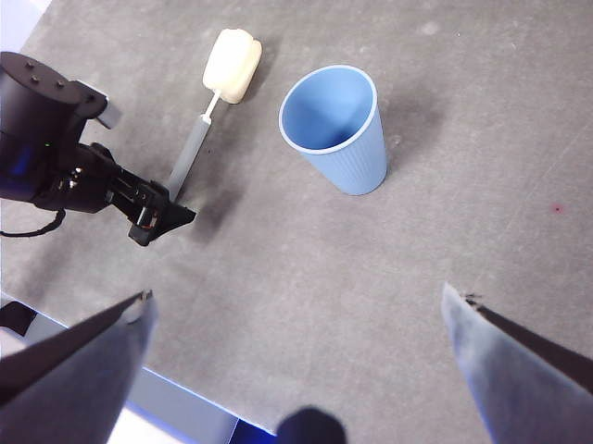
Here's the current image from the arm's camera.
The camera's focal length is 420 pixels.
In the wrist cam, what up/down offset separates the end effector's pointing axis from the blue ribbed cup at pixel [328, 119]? 1.8 cm up
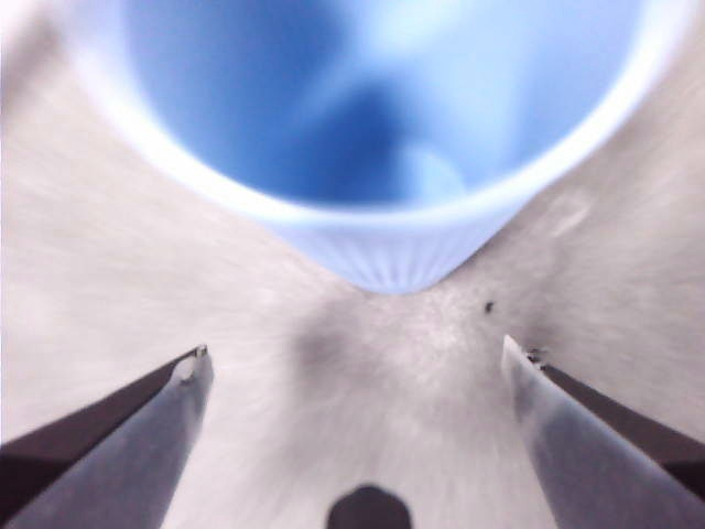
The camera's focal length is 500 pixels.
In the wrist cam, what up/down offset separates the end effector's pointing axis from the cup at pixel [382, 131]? 5.4 cm up
